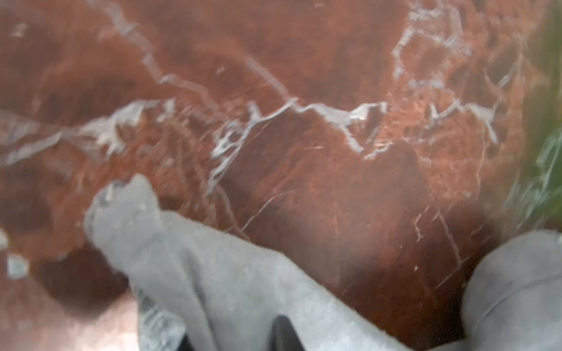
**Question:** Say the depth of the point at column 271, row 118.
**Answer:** About 11.6 cm.

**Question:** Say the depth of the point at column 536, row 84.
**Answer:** About 18.8 cm.

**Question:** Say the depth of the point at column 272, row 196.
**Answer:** About 12.2 cm.

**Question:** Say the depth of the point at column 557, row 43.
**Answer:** About 19.1 cm.

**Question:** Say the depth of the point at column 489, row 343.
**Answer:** About 13.7 cm.

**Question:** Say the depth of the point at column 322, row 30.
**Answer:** About 12.1 cm.

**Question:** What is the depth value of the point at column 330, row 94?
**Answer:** About 12.7 cm.

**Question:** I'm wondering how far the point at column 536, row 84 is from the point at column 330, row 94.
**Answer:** About 13.3 cm.

